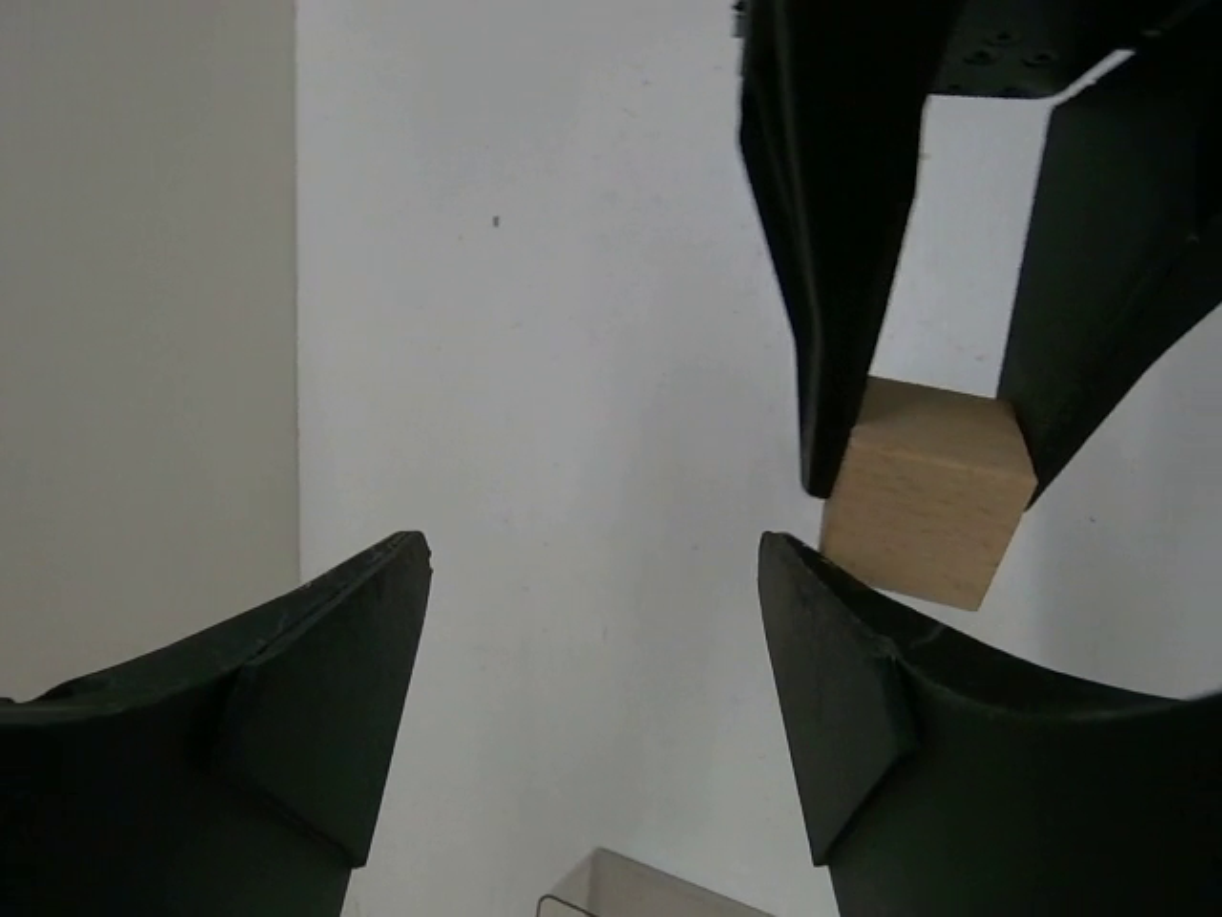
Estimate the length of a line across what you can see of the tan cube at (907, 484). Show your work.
Actual span ~ 3.1 cm
Opposite edges: (845, 462), (1018, 523)
Span in the image = sqrt((1018 - 845)**2 + (523 - 462)**2) = 183 px
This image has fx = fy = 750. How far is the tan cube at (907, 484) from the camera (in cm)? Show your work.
Depth = focal length * actual span / span in the image = 750 * 3.1 / 183 = 12.7 cm
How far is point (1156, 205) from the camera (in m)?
0.10
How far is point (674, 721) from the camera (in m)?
0.44
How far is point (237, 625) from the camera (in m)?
0.10
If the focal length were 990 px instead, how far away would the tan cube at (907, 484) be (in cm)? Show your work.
Depth = focal length * actual span / span in the image = 990 * 3.1 / 183 = 16.8 cm
